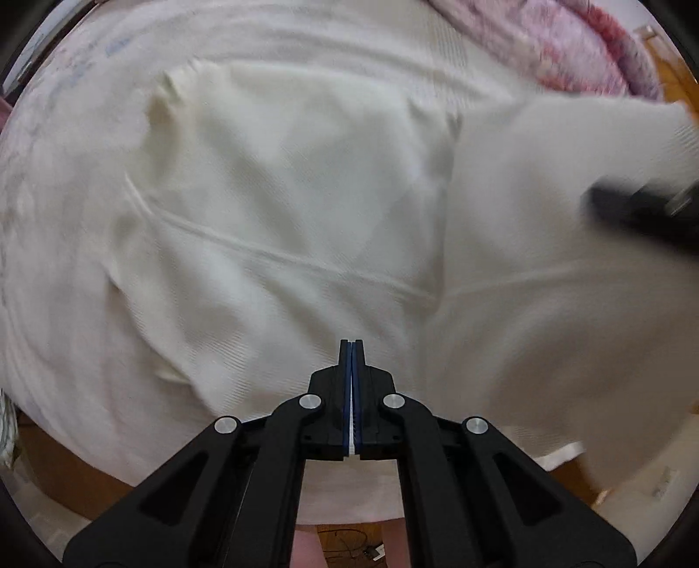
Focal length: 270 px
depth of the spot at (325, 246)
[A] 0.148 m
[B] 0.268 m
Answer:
A
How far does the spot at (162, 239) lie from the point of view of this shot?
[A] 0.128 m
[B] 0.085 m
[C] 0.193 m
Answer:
A
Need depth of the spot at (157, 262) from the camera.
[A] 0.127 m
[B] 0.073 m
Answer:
A
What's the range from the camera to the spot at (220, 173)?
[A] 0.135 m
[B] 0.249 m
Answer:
A
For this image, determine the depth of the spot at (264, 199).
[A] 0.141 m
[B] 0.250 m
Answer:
A
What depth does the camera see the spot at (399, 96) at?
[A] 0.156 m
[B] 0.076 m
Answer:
A
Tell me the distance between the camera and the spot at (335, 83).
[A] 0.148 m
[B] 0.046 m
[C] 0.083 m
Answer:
A
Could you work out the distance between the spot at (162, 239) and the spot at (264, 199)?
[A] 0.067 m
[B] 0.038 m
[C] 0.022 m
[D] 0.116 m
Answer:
A
